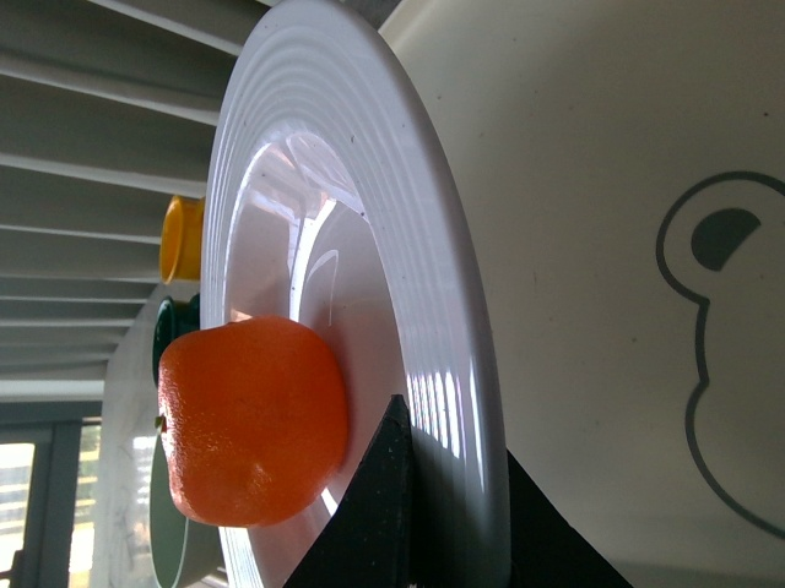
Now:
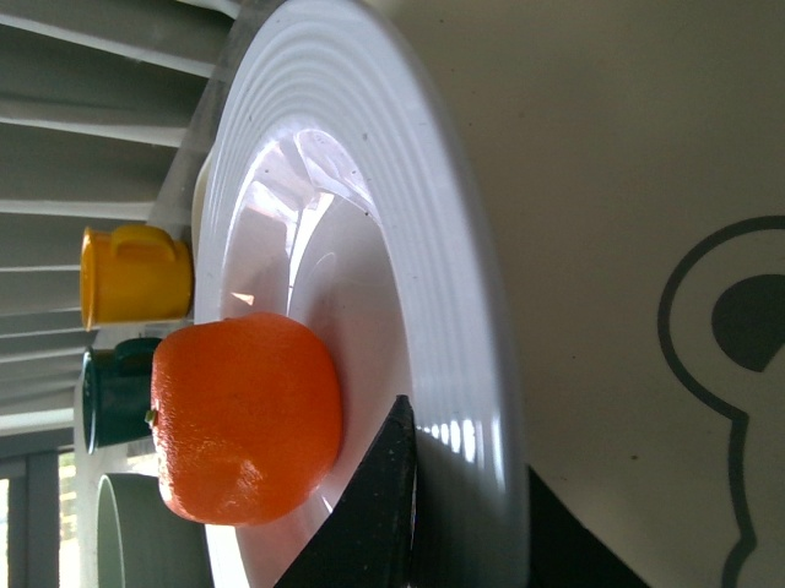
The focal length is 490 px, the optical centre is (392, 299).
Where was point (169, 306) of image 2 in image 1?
hidden
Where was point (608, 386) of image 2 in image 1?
[620, 292]
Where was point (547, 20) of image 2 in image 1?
[596, 44]
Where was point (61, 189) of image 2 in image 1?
[147, 164]
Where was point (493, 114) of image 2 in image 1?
[551, 108]
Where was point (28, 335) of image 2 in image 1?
[82, 301]
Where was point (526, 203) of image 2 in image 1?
[570, 170]
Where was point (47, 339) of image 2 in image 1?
[96, 308]
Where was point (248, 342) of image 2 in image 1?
moved
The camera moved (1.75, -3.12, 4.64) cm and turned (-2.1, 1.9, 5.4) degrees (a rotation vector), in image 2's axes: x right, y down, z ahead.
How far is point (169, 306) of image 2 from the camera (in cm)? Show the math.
Same point in image 1: hidden, so can't triangulate
Depth by eye: about 36.2 cm
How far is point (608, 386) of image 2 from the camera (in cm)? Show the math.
Same point in image 1: (620, 292)
Lens distortion: small
Without the rotation = (620, 292) rotated by (2.1, -1.9, -5.4) degrees = (598, 254)
Parallax in y = 254 - 386 = -132 px
Pixels from centre = 254 - 299 = -45 px
Depth = (focal length * move down - pixels from centre * move ahead) / parallax = (490 * (-3.12) - (-45) * 4.64) / (-132) = (-1528.8 - (-208.8)) / (-132) = -1320 / (-132) = 10.0 cm
